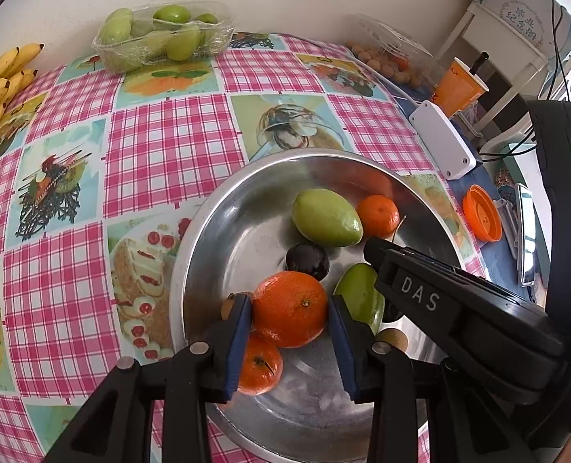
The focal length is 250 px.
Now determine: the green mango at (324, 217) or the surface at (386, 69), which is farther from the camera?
the surface at (386, 69)
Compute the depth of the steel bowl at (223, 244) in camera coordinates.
15.8 centimetres
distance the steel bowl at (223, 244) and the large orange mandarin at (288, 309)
7.1 centimetres
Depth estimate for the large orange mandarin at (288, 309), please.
10.7 centimetres
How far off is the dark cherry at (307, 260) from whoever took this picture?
15.9 centimetres
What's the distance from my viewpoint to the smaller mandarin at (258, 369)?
11.6 centimetres
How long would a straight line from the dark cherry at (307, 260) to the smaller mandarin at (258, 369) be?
7.5 centimetres
